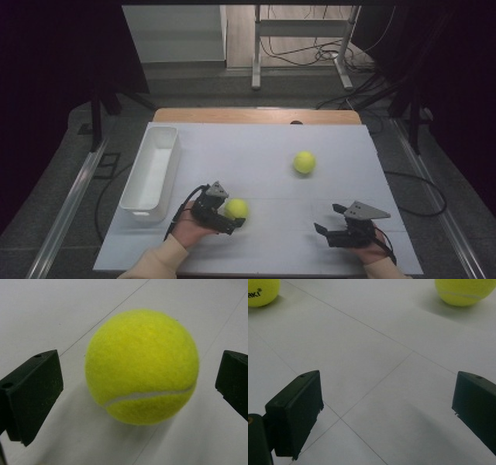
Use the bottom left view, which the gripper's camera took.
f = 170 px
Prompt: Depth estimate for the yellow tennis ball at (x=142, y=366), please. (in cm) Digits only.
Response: 7.1

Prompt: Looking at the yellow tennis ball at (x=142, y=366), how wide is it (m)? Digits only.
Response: 0.059

